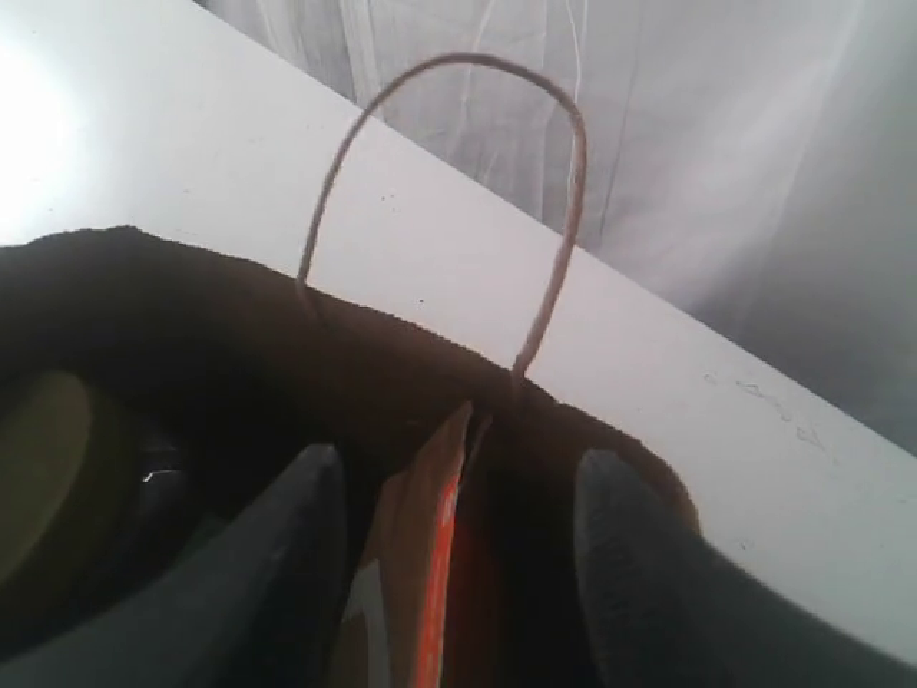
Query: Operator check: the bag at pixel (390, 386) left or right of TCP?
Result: left
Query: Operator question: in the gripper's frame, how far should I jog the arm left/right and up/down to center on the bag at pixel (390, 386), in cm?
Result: left by 2 cm, down by 3 cm
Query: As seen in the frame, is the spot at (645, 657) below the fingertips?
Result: yes
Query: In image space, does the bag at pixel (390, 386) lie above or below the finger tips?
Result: above
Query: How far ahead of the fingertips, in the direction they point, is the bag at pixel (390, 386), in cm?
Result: approximately 11 cm
